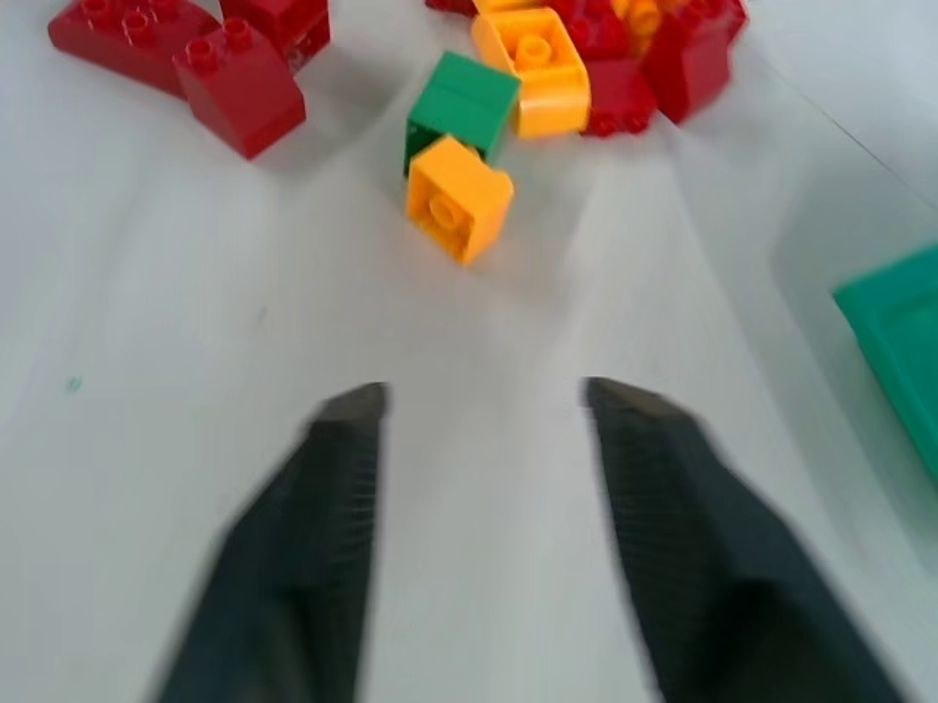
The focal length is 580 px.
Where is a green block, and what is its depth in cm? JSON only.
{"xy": [466, 101], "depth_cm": 18.8}
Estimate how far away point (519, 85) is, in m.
0.194
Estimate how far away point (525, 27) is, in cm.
21.6
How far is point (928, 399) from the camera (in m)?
0.166
